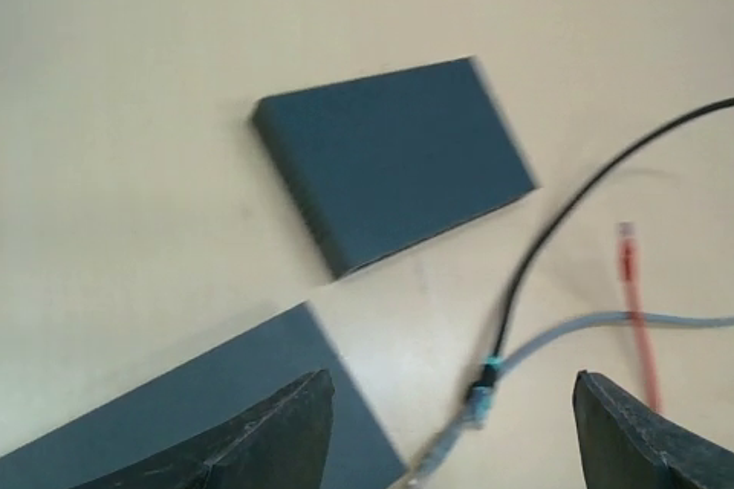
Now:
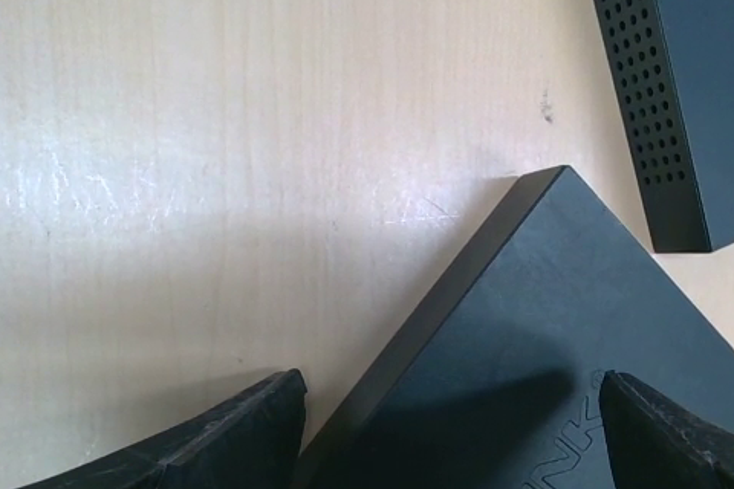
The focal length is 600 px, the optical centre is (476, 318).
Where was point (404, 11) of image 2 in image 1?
[148, 171]
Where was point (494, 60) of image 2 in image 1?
[207, 190]
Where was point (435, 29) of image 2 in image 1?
[168, 178]
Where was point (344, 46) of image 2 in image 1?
[115, 191]
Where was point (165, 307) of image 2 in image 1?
[17, 334]
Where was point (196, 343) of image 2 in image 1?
[38, 352]
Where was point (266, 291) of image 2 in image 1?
[81, 320]
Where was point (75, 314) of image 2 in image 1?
out of view
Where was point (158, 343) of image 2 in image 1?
[13, 353]
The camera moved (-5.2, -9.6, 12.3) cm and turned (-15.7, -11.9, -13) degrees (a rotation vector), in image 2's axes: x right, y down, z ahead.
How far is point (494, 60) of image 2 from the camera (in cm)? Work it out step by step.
Same point in image 1: (207, 190)
Lens distortion: small
Without the rotation = (207, 190) rotated by (15.7, 11.9, 13) degrees = (380, -30)
Shift in x = 380 − 494 = -114 px
Pixels from centre = 380 − 476 = -96 px
Depth = (focal length × move right − pixels from centre × move ahead) ÷ shift = (600 × (-5.2) − (-96) × 12.3) ÷ (-114) = (-3120 − (-1180.8)) ÷ (-114) = -1939.2 ÷ (-114) = 17.0 cm
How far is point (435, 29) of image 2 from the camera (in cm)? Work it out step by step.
Same point in image 1: (168, 178)
Lens distortion: small
Without the rotation = (168, 178) rotated by (15.7, 11.9, 13) degrees = (344, -50)
Shift in x = 344 − 435 = -91 px
Pixels from centre = 344 − 476 = -132 px
Depth = (focal length × move right − pixels from centre × move ahead) ÷ shift = (600 × (-5.2) − (-132) × 12.3) ÷ (-91) = (-3120 − (-1623.6)) ÷ (-91) = -1496.4 ÷ (-91) = 16.4 cm
